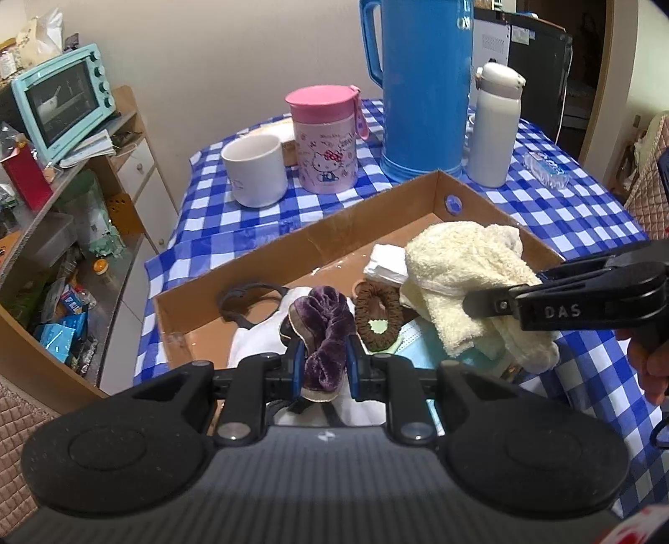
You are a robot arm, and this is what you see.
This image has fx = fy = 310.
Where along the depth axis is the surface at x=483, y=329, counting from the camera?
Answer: It's 7.7 inches away.
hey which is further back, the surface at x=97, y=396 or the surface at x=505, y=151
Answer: The surface at x=97, y=396, it's more distant.
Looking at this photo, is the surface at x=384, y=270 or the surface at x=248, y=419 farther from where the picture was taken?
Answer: Looks like the surface at x=384, y=270.
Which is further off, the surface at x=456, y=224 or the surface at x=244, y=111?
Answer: It would be the surface at x=244, y=111.
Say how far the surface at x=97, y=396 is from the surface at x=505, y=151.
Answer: They're about 37.8 inches apart.
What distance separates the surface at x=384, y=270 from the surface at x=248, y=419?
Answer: Close to 9.8 inches.
